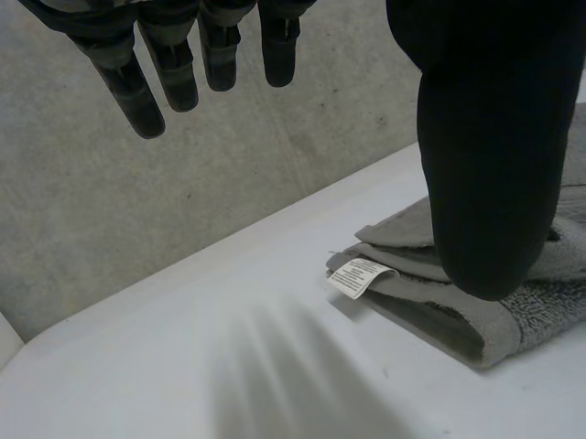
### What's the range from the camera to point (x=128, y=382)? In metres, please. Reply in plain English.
0.325 m.

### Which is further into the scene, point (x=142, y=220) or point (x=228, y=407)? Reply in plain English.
That's point (x=142, y=220).

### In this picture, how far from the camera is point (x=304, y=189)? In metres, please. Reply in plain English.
I'd estimate 0.723 m.

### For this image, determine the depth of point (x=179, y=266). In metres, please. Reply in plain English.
Estimated at 0.631 m.

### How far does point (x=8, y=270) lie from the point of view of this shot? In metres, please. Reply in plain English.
I'd say 0.590 m.

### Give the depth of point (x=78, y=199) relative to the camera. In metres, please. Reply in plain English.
Approximately 0.605 m.

